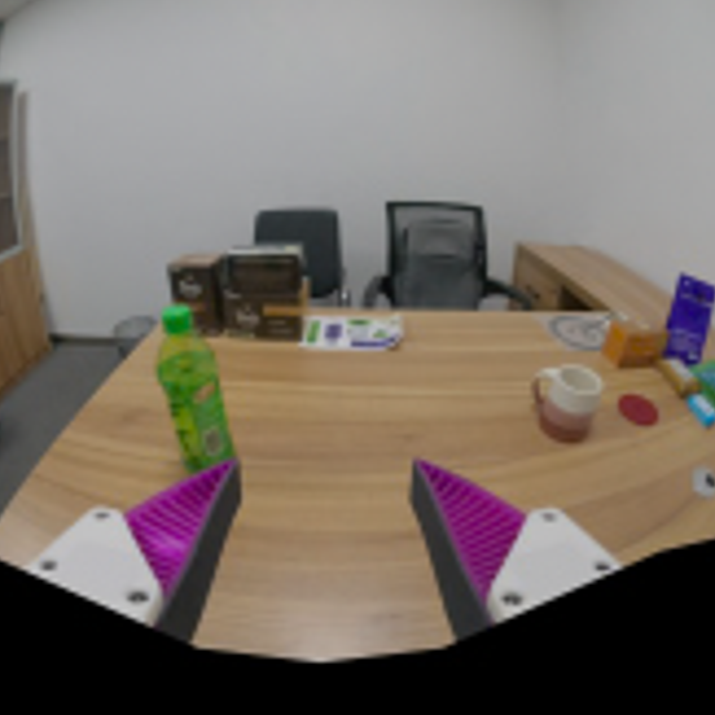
Camera distance of pixel <546, 506>?
a: 38.7 cm
b: 22.1 cm
a: 38.7 cm

Camera distance of the table near <335, 418>?
a: 15.9 cm
b: 29.1 cm
c: 53.3 cm
c: 53.3 cm

Camera distance of pixel <32, 348>?
a: 357.1 cm
b: 199.2 cm
b: 199.2 cm

